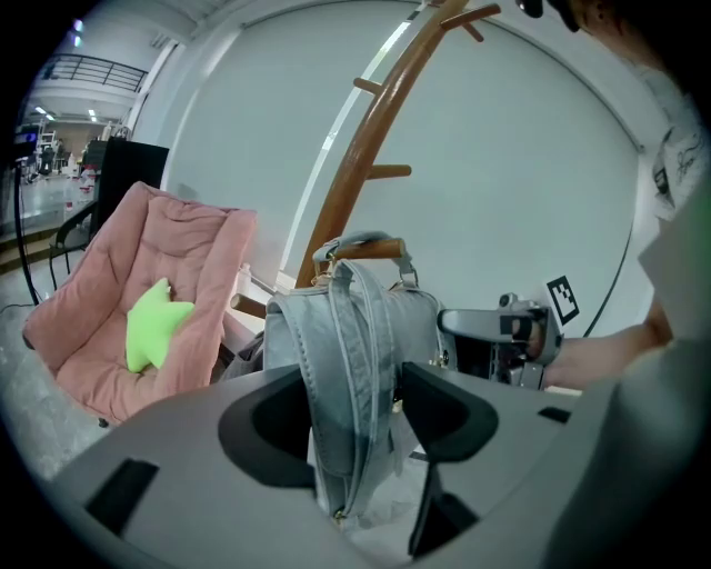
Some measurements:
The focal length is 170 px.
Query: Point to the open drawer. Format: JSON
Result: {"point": null}
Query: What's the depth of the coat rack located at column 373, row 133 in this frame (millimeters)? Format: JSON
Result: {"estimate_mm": 140}
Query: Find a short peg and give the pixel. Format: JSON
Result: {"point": [387, 172]}
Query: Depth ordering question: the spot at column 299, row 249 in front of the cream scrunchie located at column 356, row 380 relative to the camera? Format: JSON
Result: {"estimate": null}
